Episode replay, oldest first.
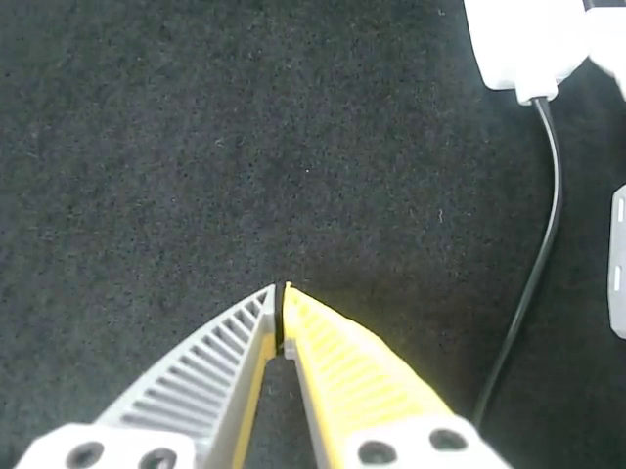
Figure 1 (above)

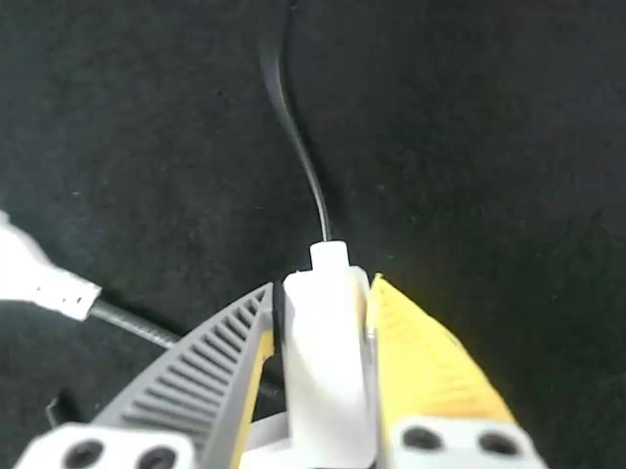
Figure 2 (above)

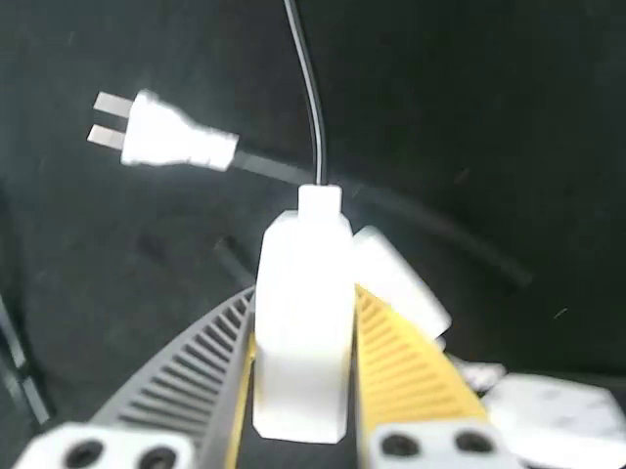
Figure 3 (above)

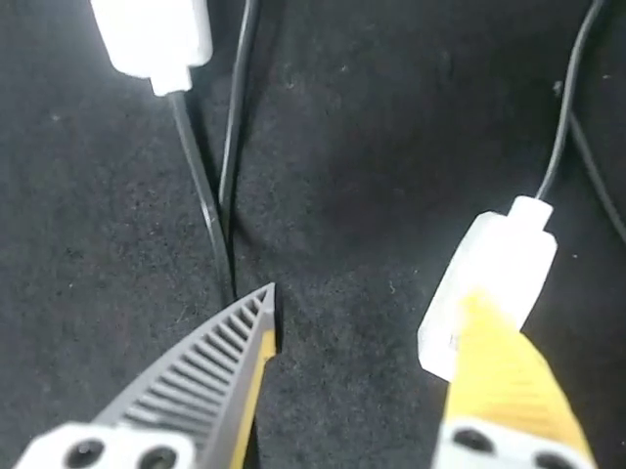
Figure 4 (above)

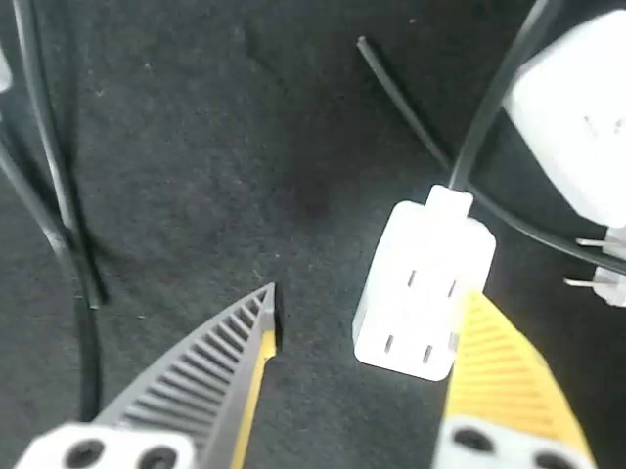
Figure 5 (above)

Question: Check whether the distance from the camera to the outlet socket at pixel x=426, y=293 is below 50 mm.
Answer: No

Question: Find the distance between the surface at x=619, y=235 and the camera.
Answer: About 132 mm

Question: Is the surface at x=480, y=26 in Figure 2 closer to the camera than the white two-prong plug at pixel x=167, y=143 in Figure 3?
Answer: Yes

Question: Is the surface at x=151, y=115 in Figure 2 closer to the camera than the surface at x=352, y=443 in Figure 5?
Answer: Yes

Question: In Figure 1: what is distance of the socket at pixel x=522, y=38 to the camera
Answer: About 144 mm

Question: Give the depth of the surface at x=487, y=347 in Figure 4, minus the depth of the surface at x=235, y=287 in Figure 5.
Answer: -61 mm

